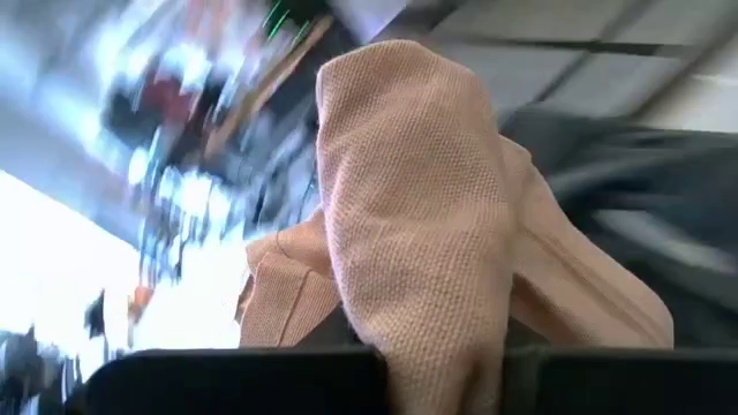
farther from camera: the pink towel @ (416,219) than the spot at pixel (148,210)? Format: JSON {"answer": false}
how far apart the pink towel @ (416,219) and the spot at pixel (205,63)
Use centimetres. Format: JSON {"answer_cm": 328.2}
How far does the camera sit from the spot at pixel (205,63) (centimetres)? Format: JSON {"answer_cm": 286.7}
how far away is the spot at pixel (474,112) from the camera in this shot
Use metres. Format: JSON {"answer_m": 0.083}
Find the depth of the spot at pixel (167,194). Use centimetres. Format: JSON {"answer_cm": 323.3}
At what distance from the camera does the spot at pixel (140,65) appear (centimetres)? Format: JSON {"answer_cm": 287.9}
